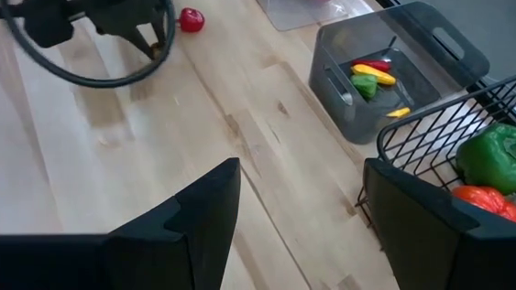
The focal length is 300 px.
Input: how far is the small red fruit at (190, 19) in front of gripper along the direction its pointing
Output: Roughly 0.338 metres
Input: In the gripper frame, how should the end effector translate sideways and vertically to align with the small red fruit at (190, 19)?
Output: 0.137 metres to the left, then 0.046 metres up
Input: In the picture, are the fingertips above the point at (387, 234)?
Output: Yes
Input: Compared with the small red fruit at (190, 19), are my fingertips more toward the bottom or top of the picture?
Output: Bottom
